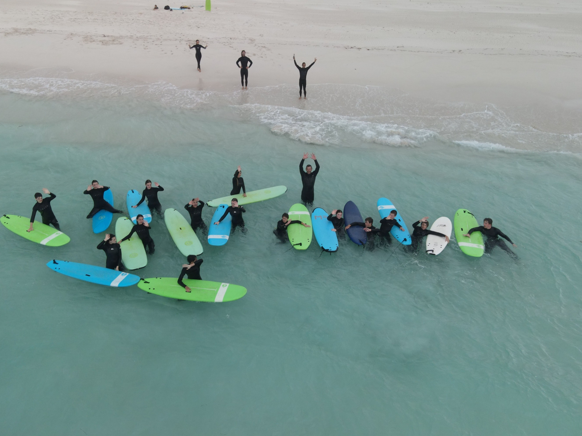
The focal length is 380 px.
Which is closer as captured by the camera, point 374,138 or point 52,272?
point 52,272

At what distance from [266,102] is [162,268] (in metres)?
9.85

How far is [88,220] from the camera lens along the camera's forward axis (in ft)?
32.5

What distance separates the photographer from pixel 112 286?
8106 millimetres

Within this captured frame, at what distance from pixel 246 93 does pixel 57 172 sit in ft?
27.7

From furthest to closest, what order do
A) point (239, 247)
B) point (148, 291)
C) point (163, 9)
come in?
point (163, 9) → point (239, 247) → point (148, 291)

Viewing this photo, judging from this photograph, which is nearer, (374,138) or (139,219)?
(139,219)

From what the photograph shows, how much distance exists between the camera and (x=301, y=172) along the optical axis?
10.6 m

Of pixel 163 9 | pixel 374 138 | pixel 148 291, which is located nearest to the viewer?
pixel 148 291

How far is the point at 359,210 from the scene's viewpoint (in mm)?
10825

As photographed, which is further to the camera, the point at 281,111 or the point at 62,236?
the point at 281,111

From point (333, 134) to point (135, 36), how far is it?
14913mm

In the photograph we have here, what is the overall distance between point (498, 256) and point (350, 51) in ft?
48.9

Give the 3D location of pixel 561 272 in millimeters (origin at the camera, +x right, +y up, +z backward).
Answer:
(6401, -1285, -9131)

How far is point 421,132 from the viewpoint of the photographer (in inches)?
568

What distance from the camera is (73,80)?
17.2 meters

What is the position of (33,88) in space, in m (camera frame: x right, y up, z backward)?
(-11.46, 5.76, -16.41)

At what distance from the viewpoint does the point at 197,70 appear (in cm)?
1822

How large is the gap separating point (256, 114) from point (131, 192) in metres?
6.71

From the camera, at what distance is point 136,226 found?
869 centimetres

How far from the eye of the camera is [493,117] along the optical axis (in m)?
15.4

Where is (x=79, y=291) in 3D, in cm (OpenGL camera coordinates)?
(-461, -161, -807)

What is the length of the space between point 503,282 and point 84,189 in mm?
11557
